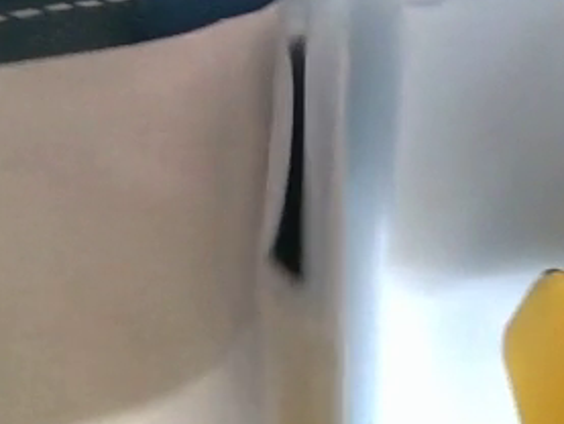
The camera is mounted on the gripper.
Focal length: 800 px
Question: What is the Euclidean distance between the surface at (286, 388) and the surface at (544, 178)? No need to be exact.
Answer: 5 cm

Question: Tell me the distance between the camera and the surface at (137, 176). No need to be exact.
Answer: 10 cm

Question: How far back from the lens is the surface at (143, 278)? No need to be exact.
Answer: 10 cm

